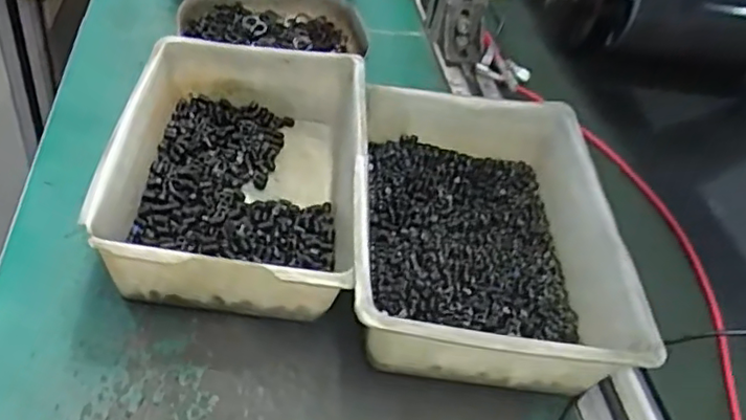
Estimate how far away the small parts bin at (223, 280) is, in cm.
38.3
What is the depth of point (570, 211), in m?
0.335
